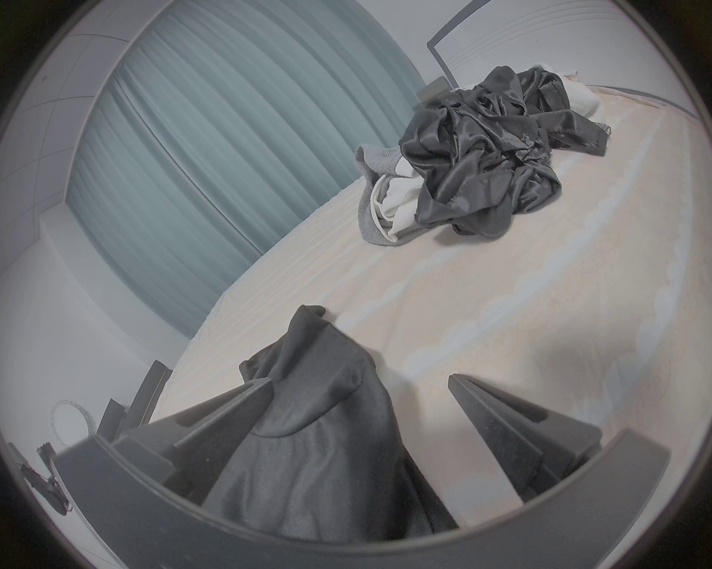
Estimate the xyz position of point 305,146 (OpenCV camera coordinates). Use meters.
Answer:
(-0.334, -0.906, 1.066)

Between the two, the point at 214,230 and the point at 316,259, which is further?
the point at 214,230

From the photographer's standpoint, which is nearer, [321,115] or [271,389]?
[271,389]

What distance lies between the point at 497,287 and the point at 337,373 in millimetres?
126

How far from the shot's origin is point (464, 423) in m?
0.07

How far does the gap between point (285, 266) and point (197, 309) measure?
6.190 feet

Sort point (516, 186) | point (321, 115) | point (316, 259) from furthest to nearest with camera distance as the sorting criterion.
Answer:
1. point (321, 115)
2. point (316, 259)
3. point (516, 186)

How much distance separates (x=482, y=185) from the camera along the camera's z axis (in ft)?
0.42

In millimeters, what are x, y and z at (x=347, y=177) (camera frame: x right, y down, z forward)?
(-60, -737, 1208)

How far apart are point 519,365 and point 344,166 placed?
4.552 feet

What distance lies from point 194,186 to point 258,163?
0.55m

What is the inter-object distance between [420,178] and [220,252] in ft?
5.53

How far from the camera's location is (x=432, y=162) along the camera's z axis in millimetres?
151

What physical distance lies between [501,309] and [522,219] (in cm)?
9.7

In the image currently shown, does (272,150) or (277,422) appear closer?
(277,422)

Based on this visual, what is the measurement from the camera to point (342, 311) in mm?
200

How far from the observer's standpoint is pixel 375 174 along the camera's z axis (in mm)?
232

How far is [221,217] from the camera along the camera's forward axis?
122.0 centimetres

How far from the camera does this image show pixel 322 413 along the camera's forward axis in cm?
11.4

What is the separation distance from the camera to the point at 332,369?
13.6cm

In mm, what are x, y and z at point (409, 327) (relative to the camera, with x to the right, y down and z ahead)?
(39, 31, 136)

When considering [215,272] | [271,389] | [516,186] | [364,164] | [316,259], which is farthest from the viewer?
[215,272]

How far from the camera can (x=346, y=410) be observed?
0.10 metres
